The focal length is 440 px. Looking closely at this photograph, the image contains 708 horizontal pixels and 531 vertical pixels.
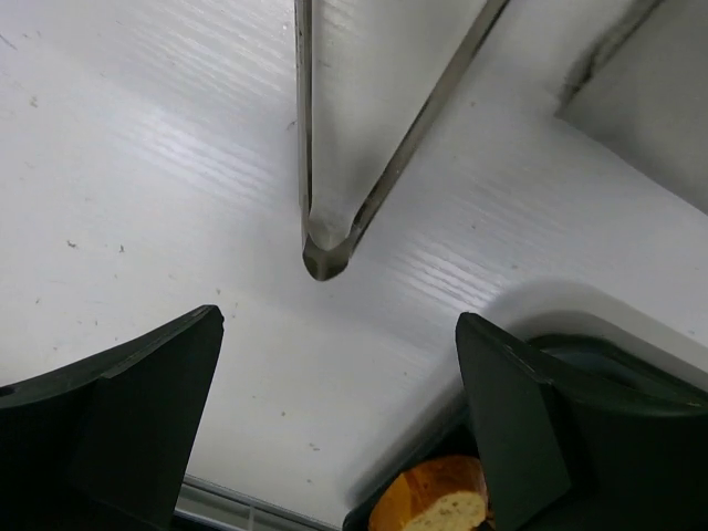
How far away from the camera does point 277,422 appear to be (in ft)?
0.913

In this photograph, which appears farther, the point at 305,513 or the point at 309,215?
the point at 305,513

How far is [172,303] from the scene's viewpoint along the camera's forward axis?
0.232m

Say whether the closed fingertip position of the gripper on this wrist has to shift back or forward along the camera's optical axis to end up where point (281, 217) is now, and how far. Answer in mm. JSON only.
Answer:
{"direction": "forward", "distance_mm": 51}

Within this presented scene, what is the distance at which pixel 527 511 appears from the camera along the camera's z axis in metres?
0.089

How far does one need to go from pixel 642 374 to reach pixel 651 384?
1.3 centimetres

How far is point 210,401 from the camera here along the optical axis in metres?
0.272

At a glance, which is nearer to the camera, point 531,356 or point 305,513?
point 531,356

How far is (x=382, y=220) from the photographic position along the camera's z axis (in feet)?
0.649

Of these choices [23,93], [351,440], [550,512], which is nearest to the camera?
[550,512]

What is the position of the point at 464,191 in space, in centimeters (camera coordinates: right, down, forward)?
(4.8, -3.4, 18.8)

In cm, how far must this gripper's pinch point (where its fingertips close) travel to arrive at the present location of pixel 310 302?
7.8

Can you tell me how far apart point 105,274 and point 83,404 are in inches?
6.66

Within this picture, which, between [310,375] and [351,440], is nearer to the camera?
[310,375]

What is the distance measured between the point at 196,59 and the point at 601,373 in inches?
9.82

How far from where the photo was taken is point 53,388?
0.079m

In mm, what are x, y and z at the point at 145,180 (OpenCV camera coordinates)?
(-94, -40, 194)

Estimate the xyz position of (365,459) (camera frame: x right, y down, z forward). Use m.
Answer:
(0.008, 0.128, 0.293)

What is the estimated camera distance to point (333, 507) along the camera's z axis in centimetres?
32.8

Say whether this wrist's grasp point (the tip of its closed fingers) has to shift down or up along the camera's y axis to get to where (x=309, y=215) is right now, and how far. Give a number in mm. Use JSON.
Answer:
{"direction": "up", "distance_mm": 41}

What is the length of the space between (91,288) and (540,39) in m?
0.239

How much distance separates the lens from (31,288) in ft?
0.763

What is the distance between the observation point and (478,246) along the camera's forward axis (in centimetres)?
20.2

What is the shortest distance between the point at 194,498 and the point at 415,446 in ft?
0.614

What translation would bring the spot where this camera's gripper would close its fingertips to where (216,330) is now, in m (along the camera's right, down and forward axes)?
(-0.041, 0.004, -0.001)

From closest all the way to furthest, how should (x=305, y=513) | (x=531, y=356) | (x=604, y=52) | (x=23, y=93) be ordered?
(x=531, y=356) < (x=604, y=52) < (x=23, y=93) < (x=305, y=513)

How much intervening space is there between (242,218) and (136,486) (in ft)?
0.420
